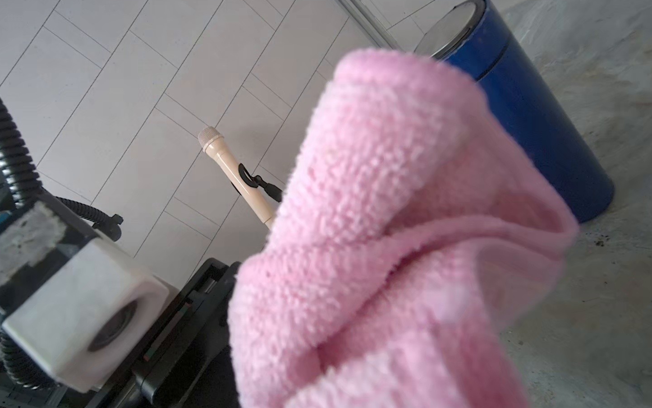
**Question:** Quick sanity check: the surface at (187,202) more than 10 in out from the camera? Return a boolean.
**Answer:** true

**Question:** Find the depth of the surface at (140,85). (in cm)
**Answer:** 62.0 cm

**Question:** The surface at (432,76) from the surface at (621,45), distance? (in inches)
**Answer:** 20.0 in

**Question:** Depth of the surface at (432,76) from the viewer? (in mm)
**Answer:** 54 mm

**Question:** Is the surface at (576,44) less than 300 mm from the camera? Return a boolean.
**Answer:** false

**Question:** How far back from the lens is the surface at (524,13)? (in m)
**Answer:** 0.573 m

